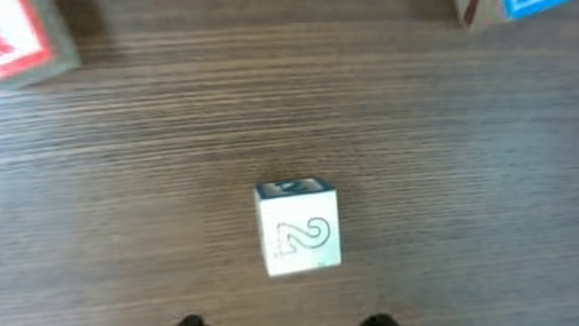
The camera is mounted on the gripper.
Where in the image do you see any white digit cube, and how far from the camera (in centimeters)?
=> (300, 226), 16.4 centimeters
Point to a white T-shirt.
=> can't see any white T-shirt
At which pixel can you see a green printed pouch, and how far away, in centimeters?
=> no green printed pouch in view
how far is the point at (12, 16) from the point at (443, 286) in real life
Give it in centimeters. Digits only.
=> 20.8
